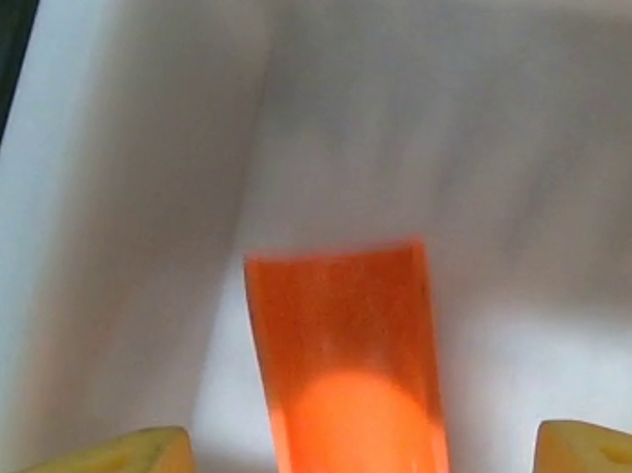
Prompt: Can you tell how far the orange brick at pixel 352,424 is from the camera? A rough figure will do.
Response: Depth: 13 cm.

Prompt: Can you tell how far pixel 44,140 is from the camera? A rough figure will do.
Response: Depth: 10 cm.

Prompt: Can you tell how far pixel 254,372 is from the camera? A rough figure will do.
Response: Depth: 16 cm.

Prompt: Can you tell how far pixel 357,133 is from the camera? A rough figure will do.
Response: Depth: 16 cm.

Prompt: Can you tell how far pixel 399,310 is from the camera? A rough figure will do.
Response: Depth: 13 cm.

